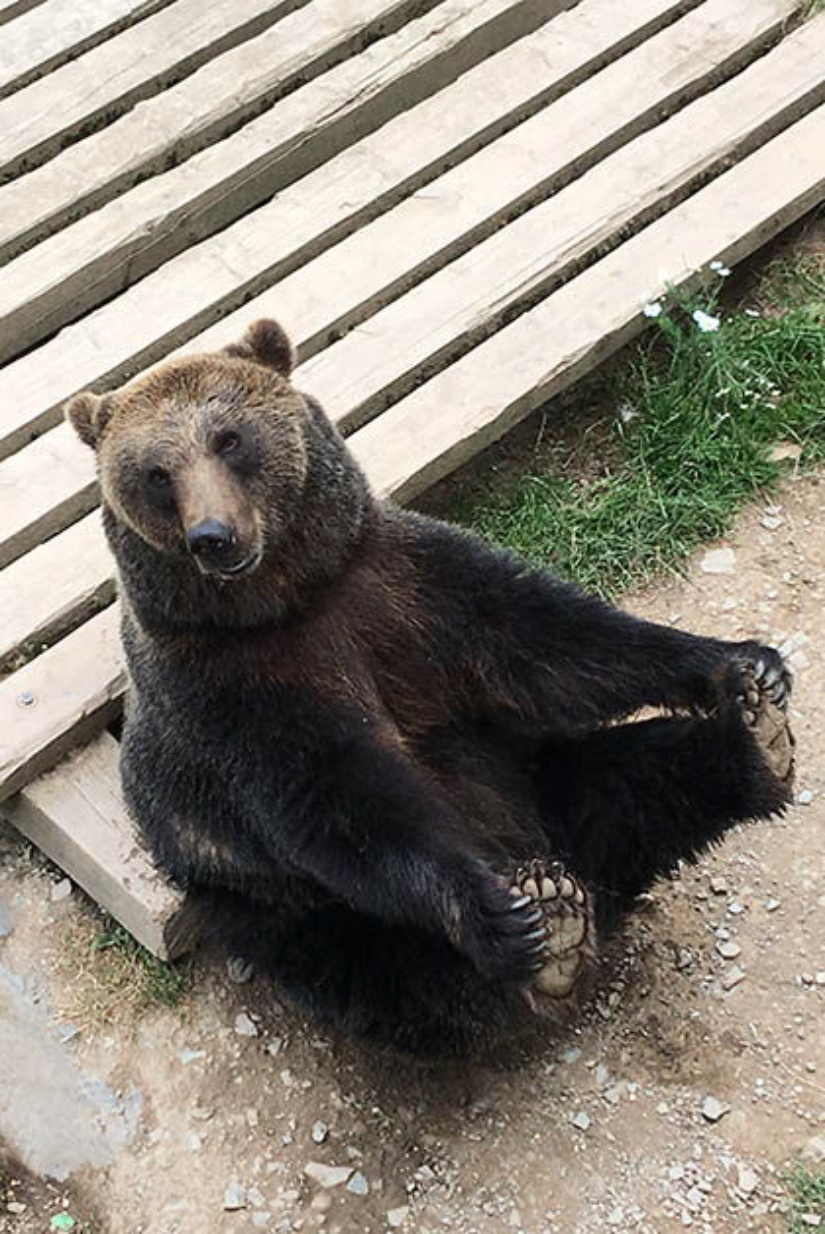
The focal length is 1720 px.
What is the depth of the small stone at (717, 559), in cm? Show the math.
Edge pixels: (700, 561), (736, 561)
Actual size ≈ 11.0 cm
Size in pixels = 736 - 700 = 36 px
Distance = focal length × actual size / size in pixels = 1720 × 11.0 / 36 = 525.6 cm
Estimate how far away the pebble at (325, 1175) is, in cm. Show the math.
Edge pixels: (304, 1168), (351, 1175)
Actual size ≈ 11.2 cm
Size in pixels = √((351 - 304)² + (1175 - 1168)²) = 48 px
Distance = focal length × actual size / size in pixels = 1720 × 11.2 / 48 = 401.3 cm
